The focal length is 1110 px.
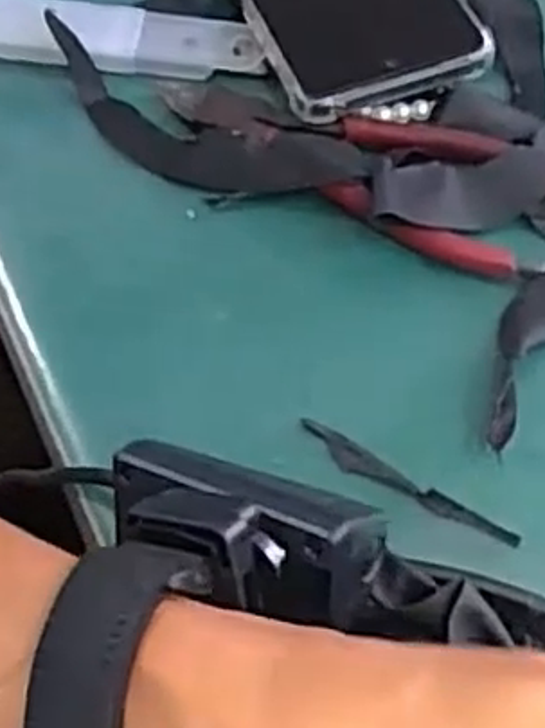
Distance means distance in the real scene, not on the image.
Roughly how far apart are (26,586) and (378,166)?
7.92 inches

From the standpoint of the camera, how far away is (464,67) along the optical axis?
15.69 inches

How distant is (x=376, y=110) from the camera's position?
40.5cm

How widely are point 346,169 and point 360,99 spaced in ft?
0.093

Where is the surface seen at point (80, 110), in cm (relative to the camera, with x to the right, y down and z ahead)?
(-7.4, -9.7, 41.9)

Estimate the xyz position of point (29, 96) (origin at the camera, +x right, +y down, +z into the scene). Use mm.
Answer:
(-95, -105, 425)

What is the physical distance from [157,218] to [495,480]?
15.0 centimetres

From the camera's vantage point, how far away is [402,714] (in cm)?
21.0

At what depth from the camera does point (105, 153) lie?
1.351ft

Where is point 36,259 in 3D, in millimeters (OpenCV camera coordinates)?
(-85, -38, 401)

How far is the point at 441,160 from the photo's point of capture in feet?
1.297

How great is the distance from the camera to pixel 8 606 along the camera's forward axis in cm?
25.3

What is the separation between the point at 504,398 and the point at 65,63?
0.211m

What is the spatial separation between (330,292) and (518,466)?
0.088 m

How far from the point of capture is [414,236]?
0.376 meters

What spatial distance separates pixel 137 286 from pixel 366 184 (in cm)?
9.0

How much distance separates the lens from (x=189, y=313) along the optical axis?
398mm

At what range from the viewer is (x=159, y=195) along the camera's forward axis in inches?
15.79
